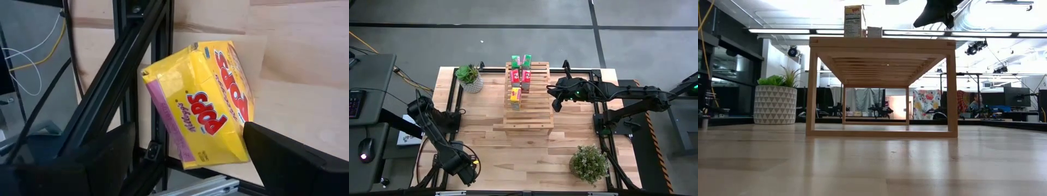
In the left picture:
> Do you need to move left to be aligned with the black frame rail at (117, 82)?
Yes
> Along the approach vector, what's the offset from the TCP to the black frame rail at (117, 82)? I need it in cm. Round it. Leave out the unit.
4
